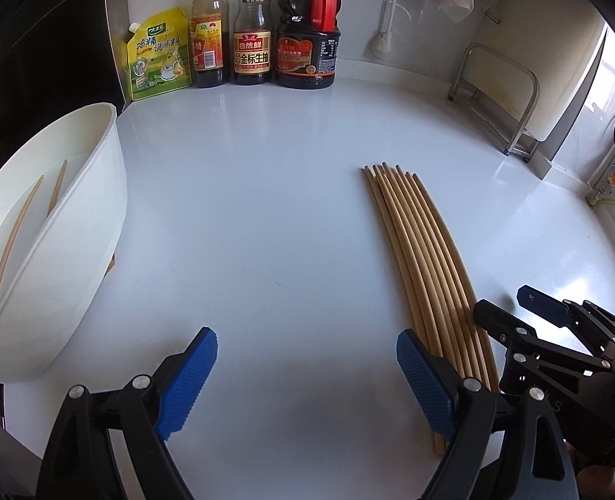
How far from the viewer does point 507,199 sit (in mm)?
246

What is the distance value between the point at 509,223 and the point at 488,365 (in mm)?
179

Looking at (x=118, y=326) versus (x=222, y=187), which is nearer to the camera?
(x=118, y=326)

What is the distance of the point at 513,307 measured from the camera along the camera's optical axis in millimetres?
161

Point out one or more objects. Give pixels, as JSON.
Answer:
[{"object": "white oval basin", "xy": [79, 249]}, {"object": "yellow-green seasoning pouch", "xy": [156, 53]}, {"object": "metal rack", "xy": [499, 95]}]

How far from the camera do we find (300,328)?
0.469 feet

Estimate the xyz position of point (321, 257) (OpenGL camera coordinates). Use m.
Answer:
(0.009, -0.005, -0.172)

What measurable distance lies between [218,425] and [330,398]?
0.064 m

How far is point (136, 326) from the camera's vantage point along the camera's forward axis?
13.1 centimetres

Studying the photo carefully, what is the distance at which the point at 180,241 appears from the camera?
0.171 meters

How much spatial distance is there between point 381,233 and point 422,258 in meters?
0.037

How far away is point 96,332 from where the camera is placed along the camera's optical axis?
123mm

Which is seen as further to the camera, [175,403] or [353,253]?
[353,253]

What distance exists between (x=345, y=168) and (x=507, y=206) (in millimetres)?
210

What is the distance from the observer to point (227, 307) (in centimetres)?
14.6

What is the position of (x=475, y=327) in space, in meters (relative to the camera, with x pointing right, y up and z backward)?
(0.117, -0.052, -0.142)

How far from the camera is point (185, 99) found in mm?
324

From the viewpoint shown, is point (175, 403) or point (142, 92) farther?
point (142, 92)
